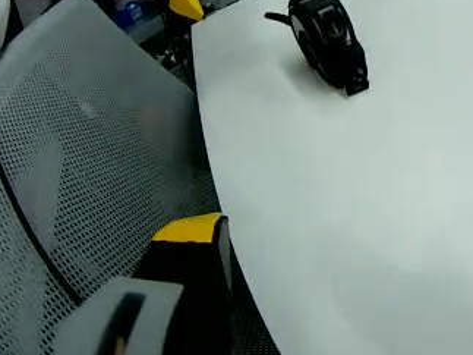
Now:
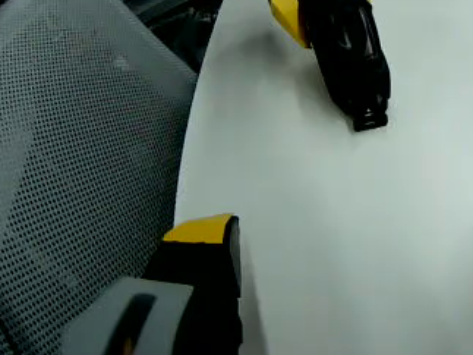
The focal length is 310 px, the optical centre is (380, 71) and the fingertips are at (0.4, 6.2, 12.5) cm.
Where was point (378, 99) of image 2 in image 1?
[359, 70]
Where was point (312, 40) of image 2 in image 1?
[304, 37]
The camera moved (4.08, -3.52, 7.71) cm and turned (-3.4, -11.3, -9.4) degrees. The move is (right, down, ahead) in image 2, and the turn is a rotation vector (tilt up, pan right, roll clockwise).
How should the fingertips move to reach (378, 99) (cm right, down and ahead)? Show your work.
In image 1: (359, 70)
Lens distortion: small
With the camera's turn undone = (359, 70) rotated by (3.4, 11.3, 9.4) degrees = (422, 53)
Disparity in y = 53 − 99 = -46 px
Pixels from centre = 53 − 71 = -18 px
Depth = (focal length × move down − pixels from centre × move ahead) / disparity = (310 × (-3.52) − (-18) × 7.71) / (-46) = (-1091.2 − (-138.78)) / (-46) = -952.42 / (-46) = 20.7 cm
Right of the camera = (x − centre x) × depth / focal length = (378 − 380) × 20.7 / 310 = -0.1 cm
Down from the camera = (y − centre y) × depth / focal length = (99 − 71) × 20.7 / 310 = 1.9 cm
Offset = (right, down, depth) − fingertips = (-0.1, 1.9, 20.7) − (0.4, 6.2, 12.5) = (-0.5, -4.3, 8.2) cm
If I closed now, would that point be between the fingertips? no
